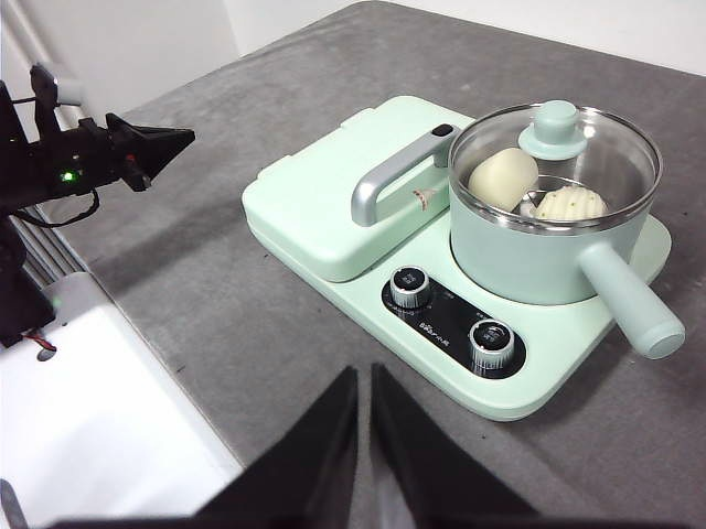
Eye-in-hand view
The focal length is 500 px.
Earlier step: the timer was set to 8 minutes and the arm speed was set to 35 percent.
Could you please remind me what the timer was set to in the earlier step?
8 minutes
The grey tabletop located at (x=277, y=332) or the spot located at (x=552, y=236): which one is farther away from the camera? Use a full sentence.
Ranking the grey tabletop located at (x=277, y=332) and the spot located at (x=552, y=236) by depth, the farther comes out as the grey tabletop.
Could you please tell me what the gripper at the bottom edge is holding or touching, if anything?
The gripper at the bottom edge does not appear to be holding anything.
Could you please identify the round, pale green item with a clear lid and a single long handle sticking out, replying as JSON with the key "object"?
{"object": "cooking pot"}
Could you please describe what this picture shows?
A pale green cooking appliance with a closed silver-handled lid, two knobs and a lidded pot containing two bun-like items sits on a grey tabletop, with a black robotic gripper at the left and another at the bottom edge.
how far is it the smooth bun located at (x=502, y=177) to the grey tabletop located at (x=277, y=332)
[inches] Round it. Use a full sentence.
The actual distance between the smooth bun located at (x=502, y=177) and the grey tabletop located at (x=277, y=332) is close to 10 inches.
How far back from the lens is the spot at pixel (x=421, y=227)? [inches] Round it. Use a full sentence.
The range from the camera to the spot at pixel (x=421, y=227) is 19 inches.
